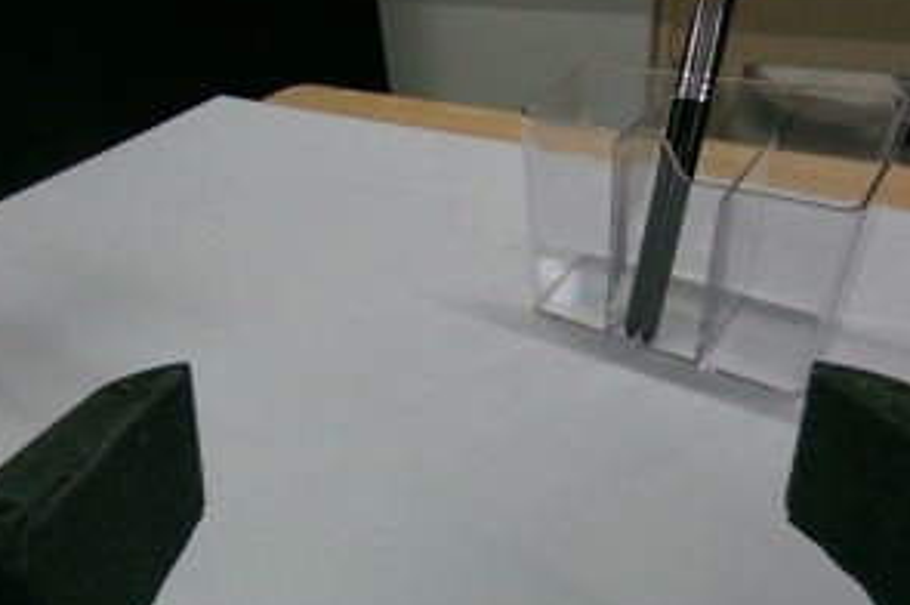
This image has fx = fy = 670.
Could you tell me whether the holder would fit into a gap 7cm wide? Answer yes or no. No.
What depth would a depth sensor at the camera report for the pen at (701, 63)? Answer in a sentence. The picture puts the pen at (701, 63) at a depth of 26.7cm.
Judging from the image, how far is the holder at (803, 140) from the pen at (701, 63)? Answer in a sentence. The distance separating the holder at (803, 140) and the pen at (701, 63) is roughly 5.0cm.
